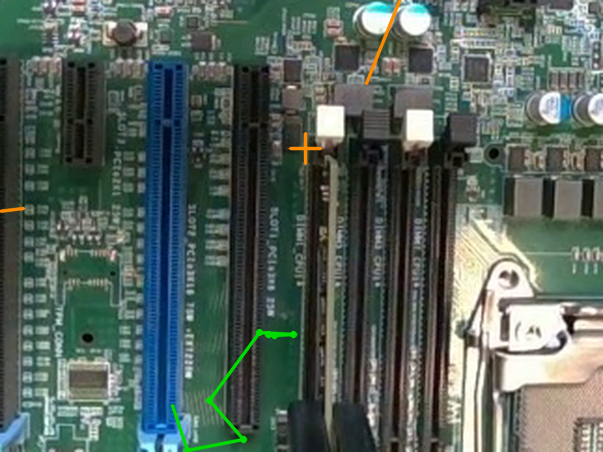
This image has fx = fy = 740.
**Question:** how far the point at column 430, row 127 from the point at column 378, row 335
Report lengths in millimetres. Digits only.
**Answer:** 57

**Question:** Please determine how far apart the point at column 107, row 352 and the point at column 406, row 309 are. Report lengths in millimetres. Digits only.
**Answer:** 77

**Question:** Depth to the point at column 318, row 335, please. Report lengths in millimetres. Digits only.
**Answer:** 193

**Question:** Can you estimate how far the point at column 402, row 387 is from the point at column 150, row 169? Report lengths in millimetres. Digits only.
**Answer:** 86

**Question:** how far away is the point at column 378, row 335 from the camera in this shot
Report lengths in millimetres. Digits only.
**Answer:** 195

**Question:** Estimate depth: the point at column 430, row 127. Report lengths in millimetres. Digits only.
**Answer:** 170

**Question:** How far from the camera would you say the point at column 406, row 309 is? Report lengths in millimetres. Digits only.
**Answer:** 193

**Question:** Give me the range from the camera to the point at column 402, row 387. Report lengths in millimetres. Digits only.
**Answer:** 196

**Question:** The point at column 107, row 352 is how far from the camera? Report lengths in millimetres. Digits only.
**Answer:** 189

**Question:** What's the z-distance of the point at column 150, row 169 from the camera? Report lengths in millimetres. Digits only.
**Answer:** 175

